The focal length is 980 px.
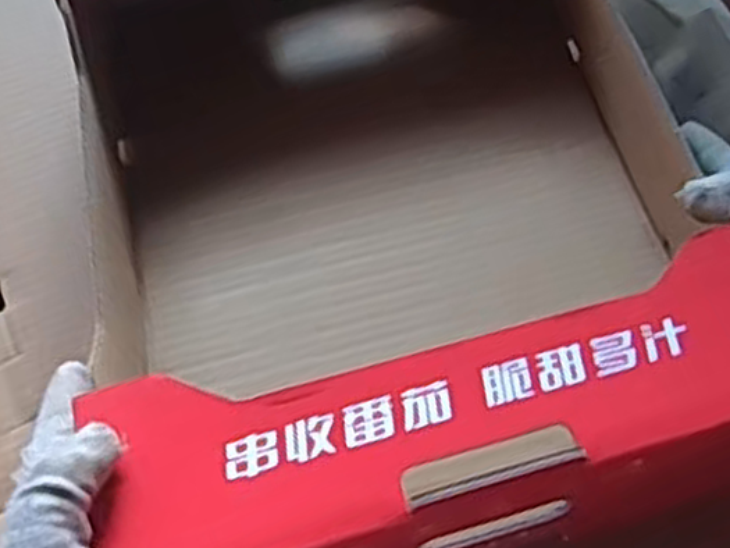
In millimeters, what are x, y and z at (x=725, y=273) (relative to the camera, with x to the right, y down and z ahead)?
(152, 0, 406)

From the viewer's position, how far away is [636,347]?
0.394m

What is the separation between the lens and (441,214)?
55.1 cm

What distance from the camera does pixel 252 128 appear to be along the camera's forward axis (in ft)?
1.987

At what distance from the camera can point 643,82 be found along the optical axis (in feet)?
1.630

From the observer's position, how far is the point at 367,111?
0.599 m

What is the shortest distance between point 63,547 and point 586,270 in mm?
288

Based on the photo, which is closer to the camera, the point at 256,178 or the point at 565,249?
the point at 565,249

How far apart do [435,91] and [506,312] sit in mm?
159

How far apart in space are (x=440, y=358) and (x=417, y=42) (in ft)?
0.875

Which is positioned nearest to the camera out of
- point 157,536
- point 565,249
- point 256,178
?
point 157,536

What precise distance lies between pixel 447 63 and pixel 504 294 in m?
0.162

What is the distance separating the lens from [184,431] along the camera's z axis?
0.391 m

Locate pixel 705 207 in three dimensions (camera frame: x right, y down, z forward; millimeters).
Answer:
(151, -29, 424)

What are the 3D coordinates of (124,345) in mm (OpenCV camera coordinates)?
(-109, 31, 472)

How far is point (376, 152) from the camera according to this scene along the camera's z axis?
1.936 ft

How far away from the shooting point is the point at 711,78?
0.606m

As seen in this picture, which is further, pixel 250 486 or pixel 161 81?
pixel 161 81

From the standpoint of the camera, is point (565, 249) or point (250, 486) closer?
point (250, 486)

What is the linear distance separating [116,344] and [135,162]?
0.575 feet

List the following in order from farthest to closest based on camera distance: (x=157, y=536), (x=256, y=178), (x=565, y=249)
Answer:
1. (x=256, y=178)
2. (x=565, y=249)
3. (x=157, y=536)

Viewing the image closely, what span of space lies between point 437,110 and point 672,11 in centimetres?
18.0

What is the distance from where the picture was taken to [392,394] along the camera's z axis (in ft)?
1.280
